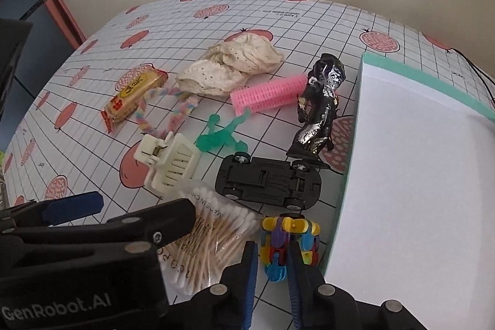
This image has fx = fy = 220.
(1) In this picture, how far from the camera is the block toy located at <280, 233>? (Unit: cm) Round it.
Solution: 13 centimeters
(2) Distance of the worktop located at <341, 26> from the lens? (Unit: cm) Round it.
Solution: 27 centimeters
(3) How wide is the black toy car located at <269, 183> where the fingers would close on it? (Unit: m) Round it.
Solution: 0.03 meters
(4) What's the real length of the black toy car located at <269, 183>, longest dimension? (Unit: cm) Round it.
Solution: 8 centimeters
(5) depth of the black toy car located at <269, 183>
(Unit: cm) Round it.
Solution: 16 centimeters
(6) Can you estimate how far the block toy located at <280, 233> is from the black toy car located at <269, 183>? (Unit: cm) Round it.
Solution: 4 centimeters
